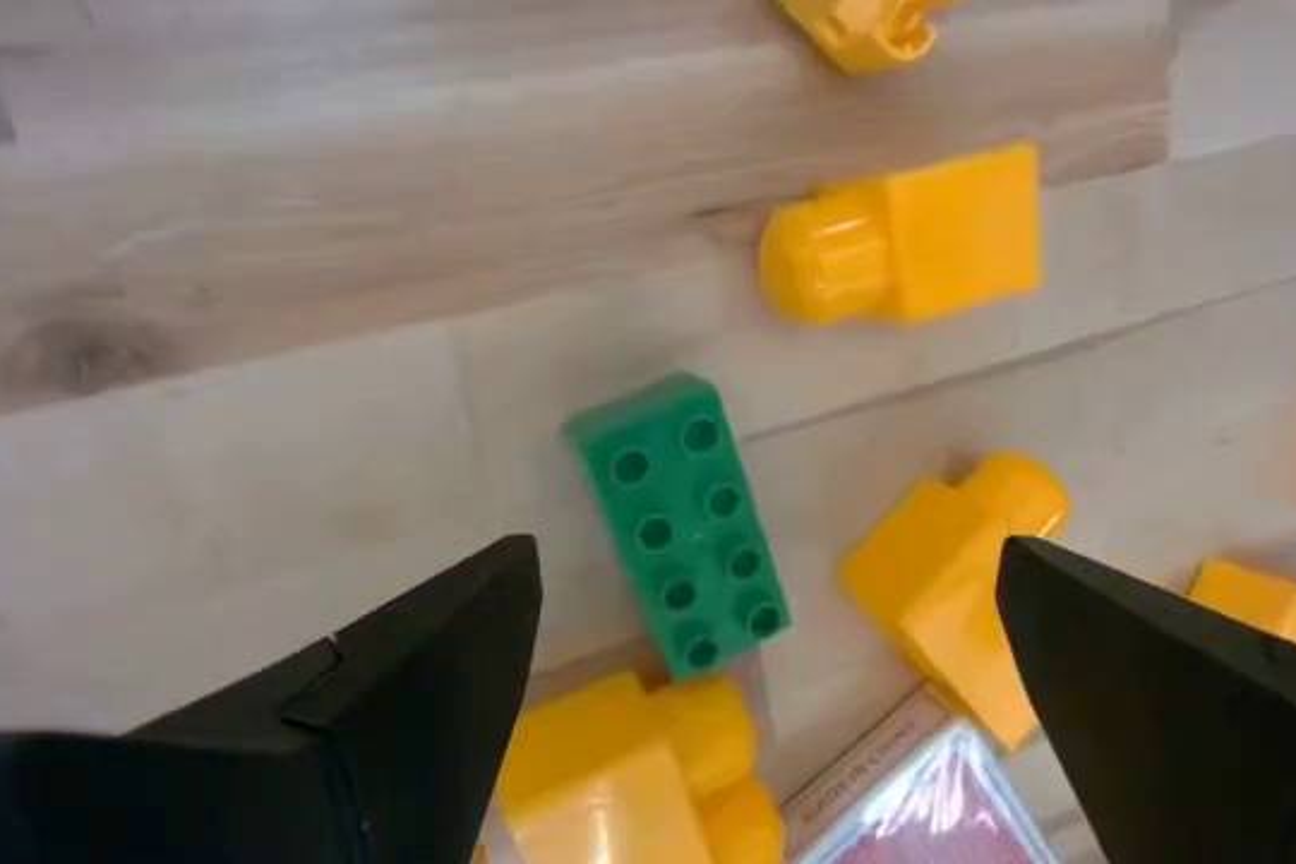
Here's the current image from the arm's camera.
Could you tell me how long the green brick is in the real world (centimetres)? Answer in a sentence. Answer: The maximum extent of the green brick is roughly 6.5 centimeters.
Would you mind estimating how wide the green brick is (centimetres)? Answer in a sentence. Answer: To fit around the green brick, the fingers should spread 3.0 centimeters.
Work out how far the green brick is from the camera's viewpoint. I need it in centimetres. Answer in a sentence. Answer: The distance between the lens and the green brick is 16.2 centimeters.
